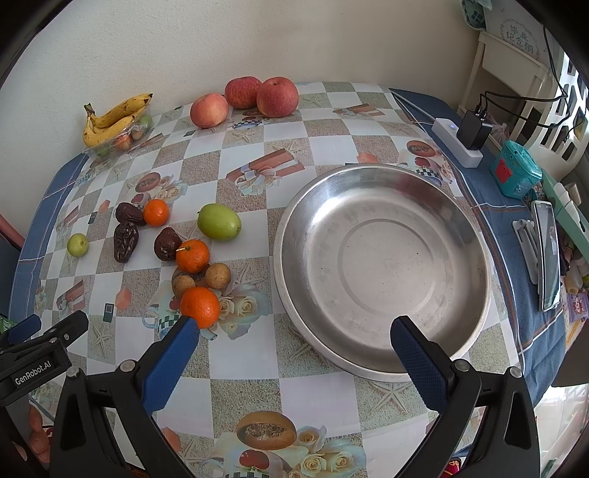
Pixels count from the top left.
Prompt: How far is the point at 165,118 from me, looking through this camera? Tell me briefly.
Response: Somewhere near 39.4 cm.

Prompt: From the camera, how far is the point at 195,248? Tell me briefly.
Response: The point at 195,248 sits about 20.5 cm away.

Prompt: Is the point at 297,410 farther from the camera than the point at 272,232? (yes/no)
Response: no

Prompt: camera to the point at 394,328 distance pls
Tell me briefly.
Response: The point at 394,328 sits about 9.8 cm away.

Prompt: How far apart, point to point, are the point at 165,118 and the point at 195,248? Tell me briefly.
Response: About 41.4 cm.

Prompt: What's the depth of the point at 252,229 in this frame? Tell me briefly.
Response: Depth: 24.2 cm.

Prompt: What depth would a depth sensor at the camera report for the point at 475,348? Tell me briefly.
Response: Estimated at 16.5 cm.

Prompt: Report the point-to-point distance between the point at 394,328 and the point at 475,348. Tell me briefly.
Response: They're about 17.2 cm apart.

